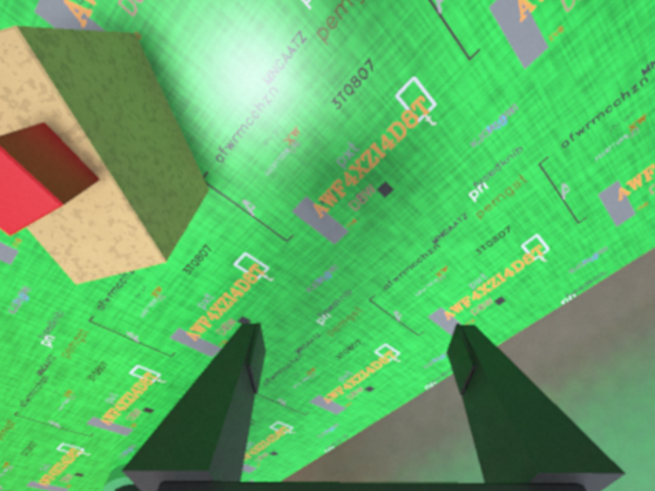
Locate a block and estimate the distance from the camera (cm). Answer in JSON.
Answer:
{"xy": [29, 176], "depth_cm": 10.7}

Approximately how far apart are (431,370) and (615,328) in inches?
9.16

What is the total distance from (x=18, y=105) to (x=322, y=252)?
0.199m

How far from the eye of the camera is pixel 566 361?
1.322ft

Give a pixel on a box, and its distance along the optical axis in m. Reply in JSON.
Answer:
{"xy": [106, 135], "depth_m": 0.138}

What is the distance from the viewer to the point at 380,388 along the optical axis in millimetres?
389

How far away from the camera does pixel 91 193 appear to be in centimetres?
13.8

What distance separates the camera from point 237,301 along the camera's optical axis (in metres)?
0.297

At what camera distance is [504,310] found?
0.333 m

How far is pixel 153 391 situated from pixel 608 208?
48.4 centimetres

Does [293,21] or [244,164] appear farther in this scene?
[244,164]

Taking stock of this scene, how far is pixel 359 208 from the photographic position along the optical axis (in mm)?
255

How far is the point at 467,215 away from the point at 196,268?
9.21 inches

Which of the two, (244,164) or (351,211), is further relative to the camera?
(351,211)

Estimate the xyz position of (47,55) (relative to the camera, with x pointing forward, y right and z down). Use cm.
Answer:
(11.6, -10.1, -6.9)

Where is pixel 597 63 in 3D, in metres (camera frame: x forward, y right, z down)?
(0.211, 0.182, -0.122)

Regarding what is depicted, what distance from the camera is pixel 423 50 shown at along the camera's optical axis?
0.653 ft

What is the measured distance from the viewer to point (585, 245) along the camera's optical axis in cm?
29.5

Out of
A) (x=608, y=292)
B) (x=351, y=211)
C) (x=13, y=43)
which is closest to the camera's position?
(x=13, y=43)
